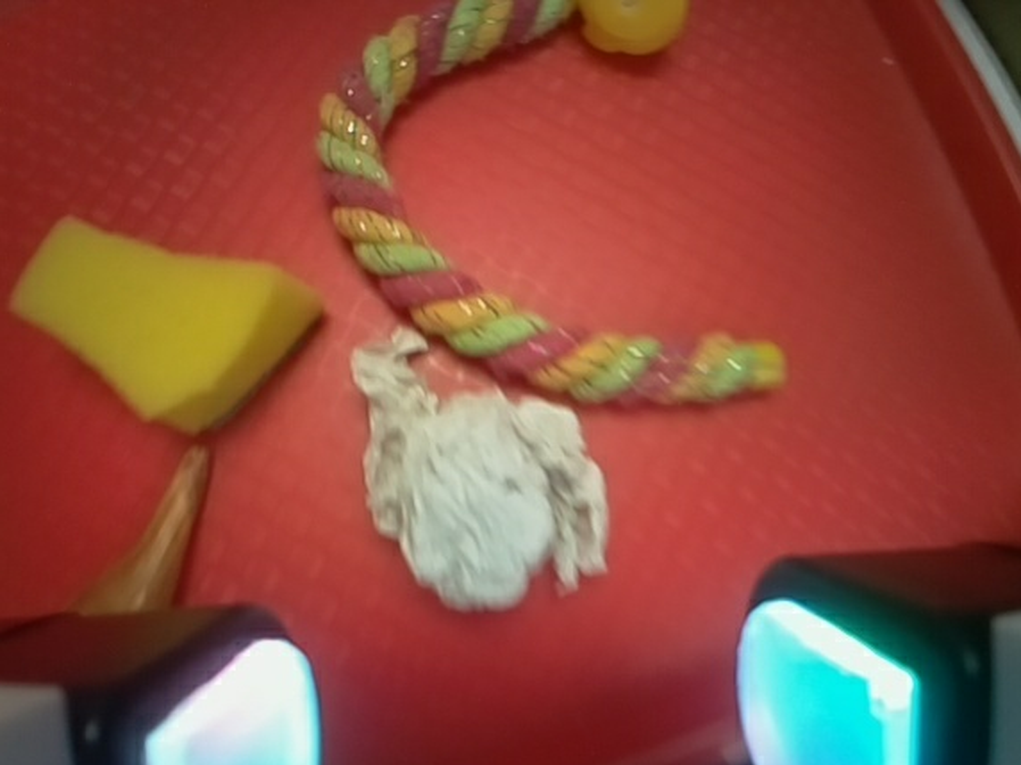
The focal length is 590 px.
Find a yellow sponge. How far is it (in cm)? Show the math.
Location: (161, 320)
Edge pixels: (64, 219), (261, 382)
Size in pixels = sqrt((261 - 64)**2 + (382 - 219)**2) = 256 px
Actual size ~ 5.6 cm
Depth = focal length * actual size / size in pixels = 590 * 5.6 / 256 = 12.9 cm
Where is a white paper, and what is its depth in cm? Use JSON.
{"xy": [479, 487], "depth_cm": 11.7}
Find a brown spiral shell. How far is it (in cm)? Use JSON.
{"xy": [154, 542], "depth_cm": 13.7}
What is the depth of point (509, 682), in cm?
15.1
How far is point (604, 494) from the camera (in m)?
0.15
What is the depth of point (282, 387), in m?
0.15
